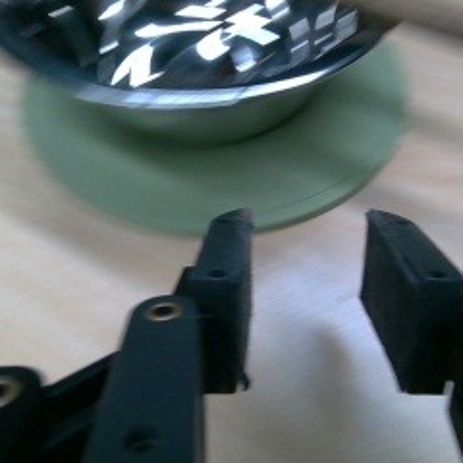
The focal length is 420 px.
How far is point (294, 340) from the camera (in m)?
0.12
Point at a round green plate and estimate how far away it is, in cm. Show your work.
Location: (163, 184)
Opposite edges: (46, 164), (403, 130)
Size in pixels = √((403 - 46)² + (164 - 130)²) = 359 px
Actual size ≈ 13.5 cm
Distance from the camera = focal length · actual size / size in pixels = 420 · 13.5 / 359 = 15.8 cm
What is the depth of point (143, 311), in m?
0.07
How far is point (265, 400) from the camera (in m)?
0.12
